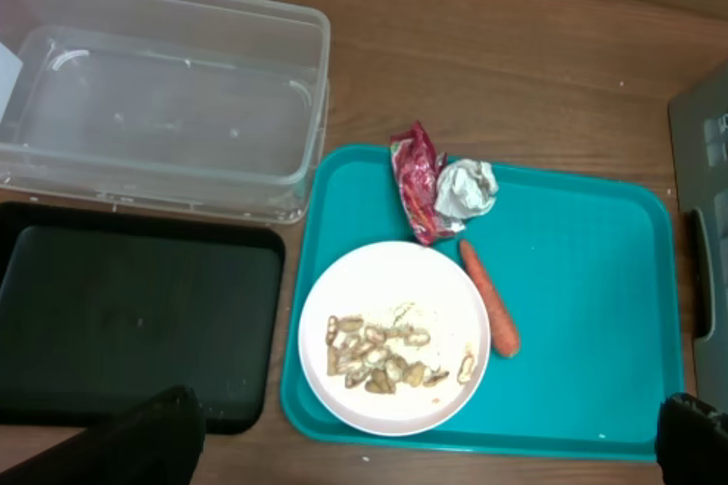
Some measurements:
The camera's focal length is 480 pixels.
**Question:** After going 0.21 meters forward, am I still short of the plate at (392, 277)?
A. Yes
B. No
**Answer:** A

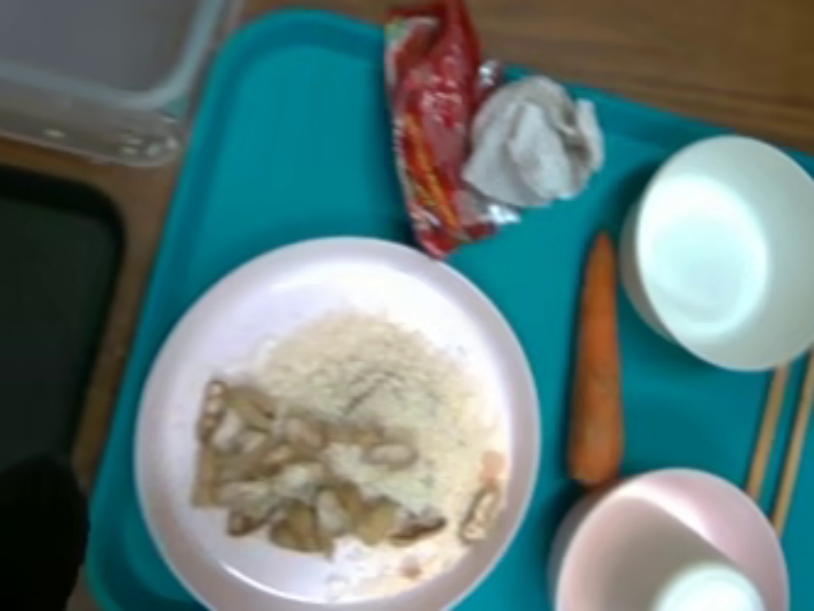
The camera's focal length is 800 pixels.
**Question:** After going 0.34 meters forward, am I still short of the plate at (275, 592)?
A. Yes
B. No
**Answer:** B

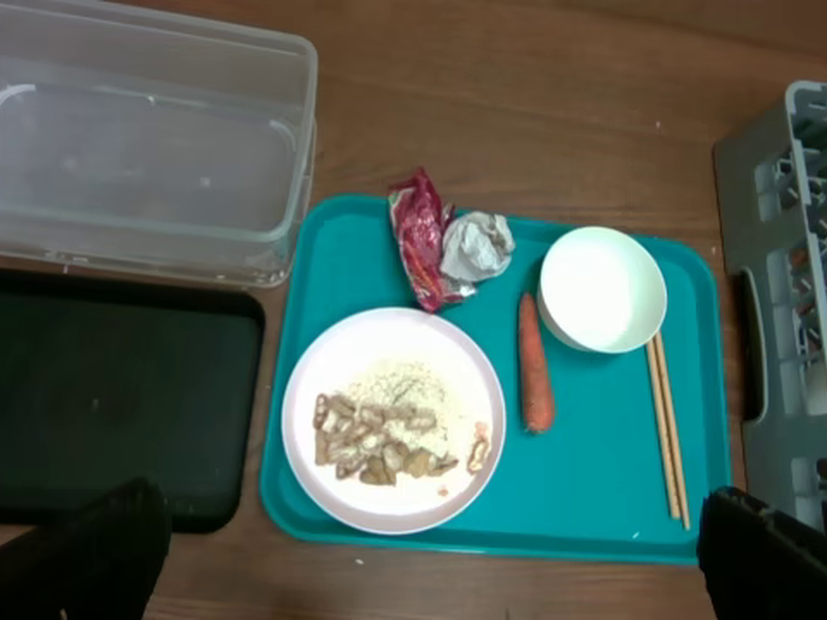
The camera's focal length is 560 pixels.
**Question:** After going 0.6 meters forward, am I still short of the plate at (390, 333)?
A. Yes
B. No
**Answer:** B

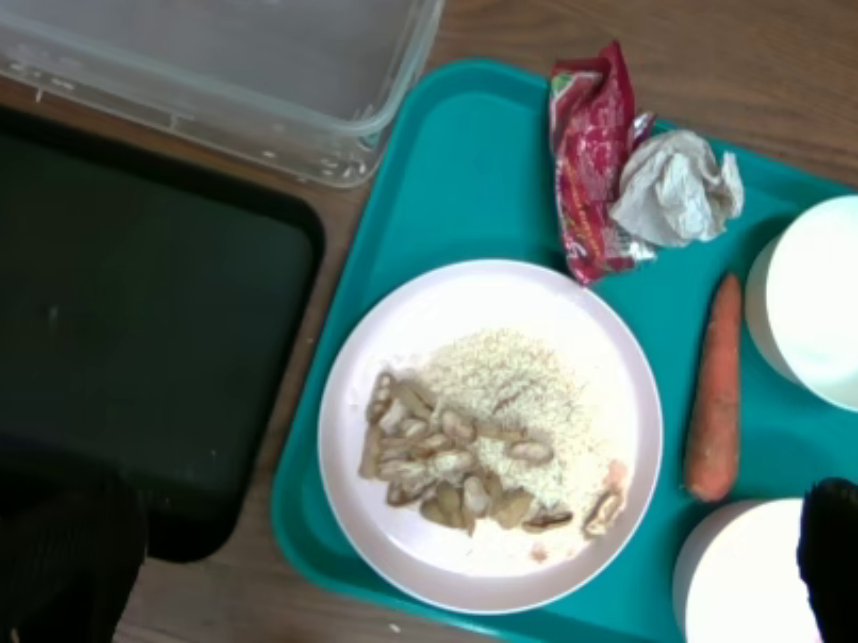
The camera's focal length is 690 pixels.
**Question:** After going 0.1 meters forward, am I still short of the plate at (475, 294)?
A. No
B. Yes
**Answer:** B

